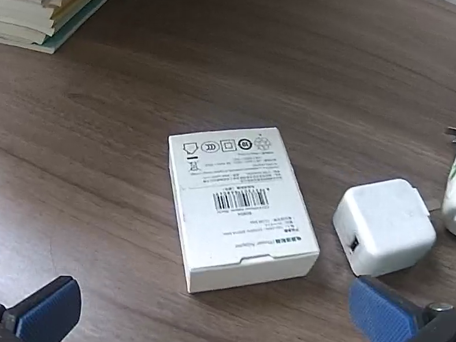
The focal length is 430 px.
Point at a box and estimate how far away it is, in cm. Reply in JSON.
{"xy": [242, 216], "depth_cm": 19.3}
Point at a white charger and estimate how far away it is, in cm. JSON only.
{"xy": [384, 226], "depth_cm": 19.2}
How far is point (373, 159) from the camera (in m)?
0.25
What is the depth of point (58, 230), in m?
0.21
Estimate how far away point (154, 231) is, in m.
0.22
